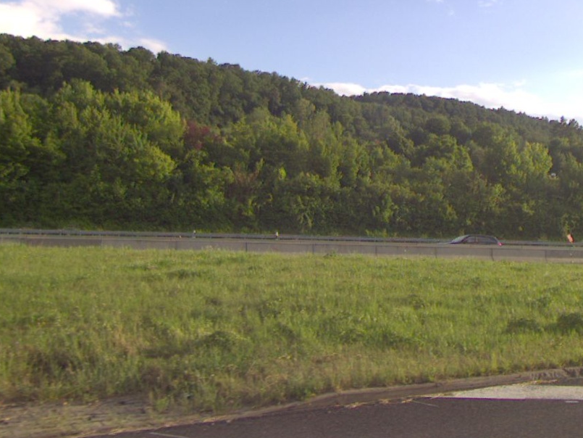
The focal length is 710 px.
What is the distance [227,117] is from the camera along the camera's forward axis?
74.8 metres

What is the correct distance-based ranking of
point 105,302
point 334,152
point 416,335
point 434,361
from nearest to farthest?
point 434,361, point 416,335, point 105,302, point 334,152

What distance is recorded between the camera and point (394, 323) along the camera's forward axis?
313 inches

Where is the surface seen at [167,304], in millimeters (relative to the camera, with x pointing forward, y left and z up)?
(8872, 1510, -1006)

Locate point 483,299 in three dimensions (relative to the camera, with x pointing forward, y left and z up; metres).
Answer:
(10.19, -2.79, -1.13)

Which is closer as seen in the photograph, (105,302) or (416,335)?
(416,335)

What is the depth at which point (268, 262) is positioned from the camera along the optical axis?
1387cm

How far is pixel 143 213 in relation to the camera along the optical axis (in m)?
66.9

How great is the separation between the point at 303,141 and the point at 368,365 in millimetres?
70133

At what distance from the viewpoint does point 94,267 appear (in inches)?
454

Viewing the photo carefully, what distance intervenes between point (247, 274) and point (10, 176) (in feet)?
191

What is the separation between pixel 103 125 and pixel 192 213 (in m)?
11.5

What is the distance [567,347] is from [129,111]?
231 ft

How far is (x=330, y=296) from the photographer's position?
9891mm

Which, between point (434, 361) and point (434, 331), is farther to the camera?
point (434, 331)

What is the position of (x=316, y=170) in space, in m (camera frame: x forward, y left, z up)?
(74.82, -2.70, 4.93)

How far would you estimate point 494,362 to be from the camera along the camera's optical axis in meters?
6.70

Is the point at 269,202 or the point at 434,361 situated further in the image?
the point at 269,202

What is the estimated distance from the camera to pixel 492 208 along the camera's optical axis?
76443 millimetres

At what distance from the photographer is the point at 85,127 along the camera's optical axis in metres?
72.2

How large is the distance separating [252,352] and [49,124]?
67082 millimetres

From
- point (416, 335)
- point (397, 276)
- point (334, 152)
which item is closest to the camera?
point (416, 335)

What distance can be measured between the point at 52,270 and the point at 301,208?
60.6 metres
